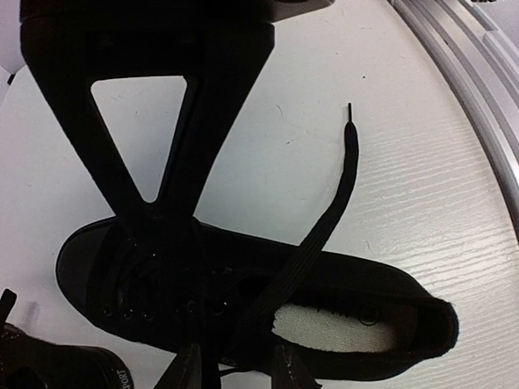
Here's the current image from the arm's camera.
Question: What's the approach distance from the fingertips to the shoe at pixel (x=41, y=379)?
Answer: 0.4 inches more.

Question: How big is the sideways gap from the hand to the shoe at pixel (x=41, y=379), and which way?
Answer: Best guess: 4.7 inches to the left.

